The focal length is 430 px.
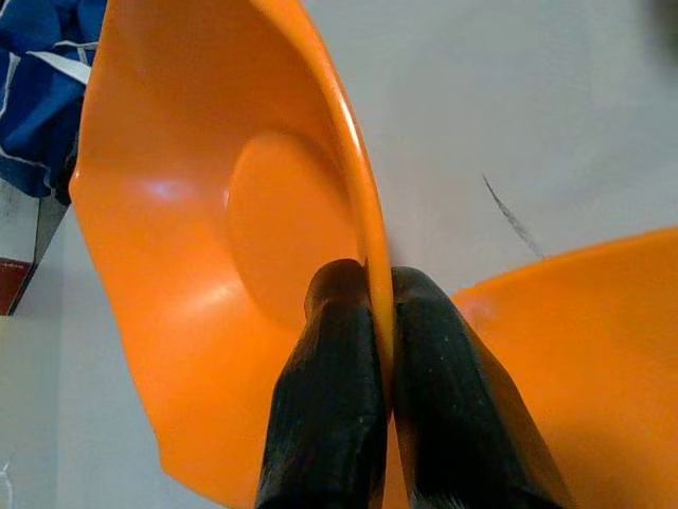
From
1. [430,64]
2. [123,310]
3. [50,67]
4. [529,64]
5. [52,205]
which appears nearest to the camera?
[529,64]

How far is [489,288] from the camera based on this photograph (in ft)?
0.447

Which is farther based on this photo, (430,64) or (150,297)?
(150,297)

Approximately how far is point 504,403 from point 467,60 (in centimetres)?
14.1

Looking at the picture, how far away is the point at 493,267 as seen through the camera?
5.40 inches

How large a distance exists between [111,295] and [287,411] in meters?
0.194

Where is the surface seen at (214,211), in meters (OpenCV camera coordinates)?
(-0.061, -0.019, 0.211)

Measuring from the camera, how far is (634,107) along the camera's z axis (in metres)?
0.119

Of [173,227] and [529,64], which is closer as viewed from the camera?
[529,64]

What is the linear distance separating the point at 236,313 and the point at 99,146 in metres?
0.106

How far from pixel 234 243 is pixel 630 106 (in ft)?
0.537

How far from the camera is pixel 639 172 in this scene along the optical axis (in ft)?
0.375

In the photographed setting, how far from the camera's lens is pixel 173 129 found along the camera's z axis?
194 mm

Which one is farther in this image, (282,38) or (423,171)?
(423,171)

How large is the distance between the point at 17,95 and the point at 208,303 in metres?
0.486

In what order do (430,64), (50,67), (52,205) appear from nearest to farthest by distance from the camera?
(430,64)
(50,67)
(52,205)

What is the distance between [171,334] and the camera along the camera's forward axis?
21.5 cm

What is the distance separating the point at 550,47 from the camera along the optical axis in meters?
0.140

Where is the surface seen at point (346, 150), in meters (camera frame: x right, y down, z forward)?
(0.001, -0.017, 0.072)

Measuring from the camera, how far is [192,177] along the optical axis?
20.9 centimetres

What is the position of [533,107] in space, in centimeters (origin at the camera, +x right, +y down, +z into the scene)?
(6.4, -4.7, 14.0)

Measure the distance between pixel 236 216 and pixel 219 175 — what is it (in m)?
0.021

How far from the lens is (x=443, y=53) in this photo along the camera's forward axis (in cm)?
17.1
